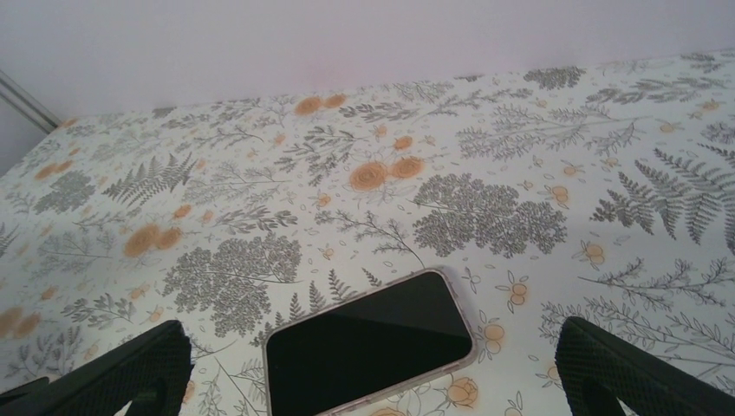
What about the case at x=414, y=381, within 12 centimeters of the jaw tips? no
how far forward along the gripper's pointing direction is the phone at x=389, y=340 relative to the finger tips 12.6 centimeters
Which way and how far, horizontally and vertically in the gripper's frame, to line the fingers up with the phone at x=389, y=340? right 0.9 centimeters; down 12.2 centimeters
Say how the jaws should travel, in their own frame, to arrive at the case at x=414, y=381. right 2.5 centimeters; down 13.2 centimeters; forward 10.0 centimeters
